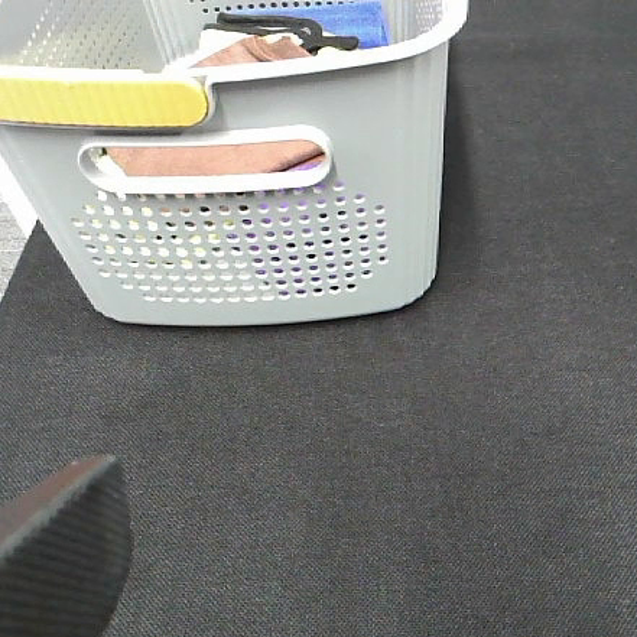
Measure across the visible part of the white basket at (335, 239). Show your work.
Physical span ≈ 20.7 cm
Edge pixels: (7, 162), (441, 162)
Span in pixels = 441 − 7 = 434 px
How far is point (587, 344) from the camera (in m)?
0.43
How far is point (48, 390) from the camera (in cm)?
42.4
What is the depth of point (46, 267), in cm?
49.3
